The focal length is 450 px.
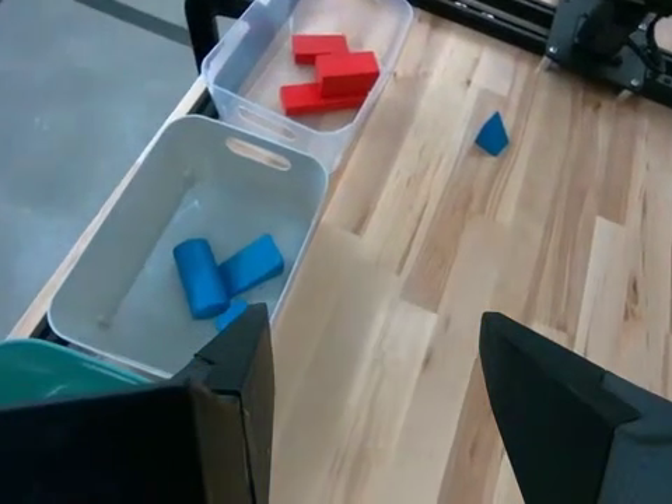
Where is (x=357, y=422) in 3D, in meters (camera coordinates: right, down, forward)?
(0.018, 0.140, 0.370)

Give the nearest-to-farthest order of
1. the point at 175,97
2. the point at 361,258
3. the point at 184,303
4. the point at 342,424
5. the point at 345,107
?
1. the point at 342,424
2. the point at 184,303
3. the point at 361,258
4. the point at 345,107
5. the point at 175,97

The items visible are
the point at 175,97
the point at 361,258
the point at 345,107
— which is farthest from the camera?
the point at 175,97

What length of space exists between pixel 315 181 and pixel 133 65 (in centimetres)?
150.0

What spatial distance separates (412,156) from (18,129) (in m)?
1.458

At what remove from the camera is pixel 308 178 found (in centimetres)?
39.2

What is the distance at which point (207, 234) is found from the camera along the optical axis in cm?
42.4

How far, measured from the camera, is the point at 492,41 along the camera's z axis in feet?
1.857

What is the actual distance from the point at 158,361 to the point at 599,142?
0.524m

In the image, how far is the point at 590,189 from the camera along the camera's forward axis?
0.484 meters

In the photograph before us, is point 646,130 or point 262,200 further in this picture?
point 646,130

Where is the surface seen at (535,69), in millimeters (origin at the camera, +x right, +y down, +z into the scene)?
(252, -231, 553)

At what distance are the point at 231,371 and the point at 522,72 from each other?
1.943ft

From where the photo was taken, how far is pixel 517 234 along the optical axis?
0.453 meters

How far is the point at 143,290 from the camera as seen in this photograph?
0.397m

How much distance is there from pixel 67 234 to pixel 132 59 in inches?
26.39

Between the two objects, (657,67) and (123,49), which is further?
(123,49)

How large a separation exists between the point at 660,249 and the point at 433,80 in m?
0.316

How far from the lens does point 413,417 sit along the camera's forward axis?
375 millimetres

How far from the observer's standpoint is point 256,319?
9.1 centimetres

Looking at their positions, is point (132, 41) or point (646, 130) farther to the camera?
point (132, 41)

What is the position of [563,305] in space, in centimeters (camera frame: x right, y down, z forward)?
(22.2, 5.3, 42.5)

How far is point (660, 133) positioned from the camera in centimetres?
52.7
